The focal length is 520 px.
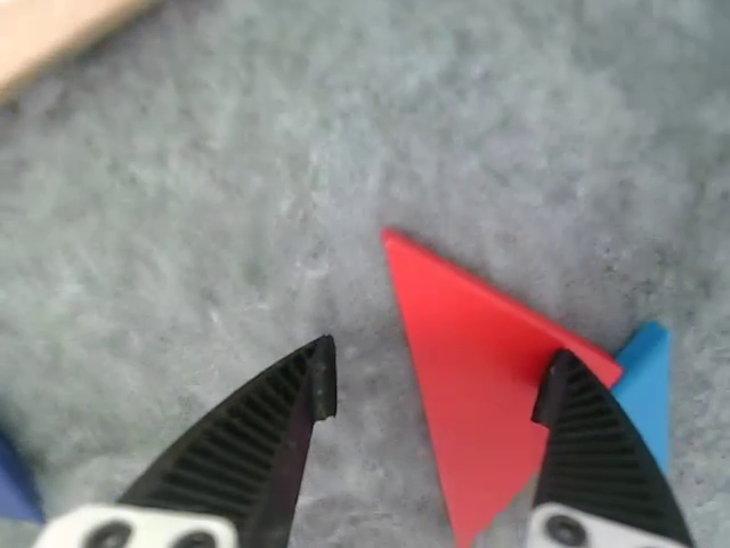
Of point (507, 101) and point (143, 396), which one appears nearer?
point (507, 101)

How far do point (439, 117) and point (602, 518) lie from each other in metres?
0.08

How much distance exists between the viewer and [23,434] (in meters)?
0.14

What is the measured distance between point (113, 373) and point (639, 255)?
136 mm

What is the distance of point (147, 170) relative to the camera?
0.11 metres

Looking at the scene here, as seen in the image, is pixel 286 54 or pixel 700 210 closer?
pixel 286 54

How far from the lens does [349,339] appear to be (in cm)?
13.4

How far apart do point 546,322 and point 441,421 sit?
0.123 feet

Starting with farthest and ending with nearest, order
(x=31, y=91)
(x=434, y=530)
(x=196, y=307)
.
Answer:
(x=434, y=530)
(x=196, y=307)
(x=31, y=91)

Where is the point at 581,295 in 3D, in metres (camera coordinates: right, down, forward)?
(0.058, 0.007, 0.135)

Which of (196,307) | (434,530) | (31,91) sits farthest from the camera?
(434,530)

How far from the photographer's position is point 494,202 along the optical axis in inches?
4.80

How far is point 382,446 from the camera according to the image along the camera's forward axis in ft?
0.49

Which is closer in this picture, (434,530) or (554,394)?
(554,394)

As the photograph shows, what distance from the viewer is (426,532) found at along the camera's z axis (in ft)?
0.54

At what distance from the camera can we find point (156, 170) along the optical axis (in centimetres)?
11.2

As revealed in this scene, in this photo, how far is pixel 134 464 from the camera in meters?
0.14

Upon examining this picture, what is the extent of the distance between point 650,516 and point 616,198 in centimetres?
7.4

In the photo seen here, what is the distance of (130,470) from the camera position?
14.3cm

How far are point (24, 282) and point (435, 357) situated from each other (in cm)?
9.8

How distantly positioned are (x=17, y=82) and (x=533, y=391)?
130mm

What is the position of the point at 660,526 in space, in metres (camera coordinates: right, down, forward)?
(0.044, 0.037, 0.075)

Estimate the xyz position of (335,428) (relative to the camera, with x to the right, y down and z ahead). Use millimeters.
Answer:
(-7, 45, 145)
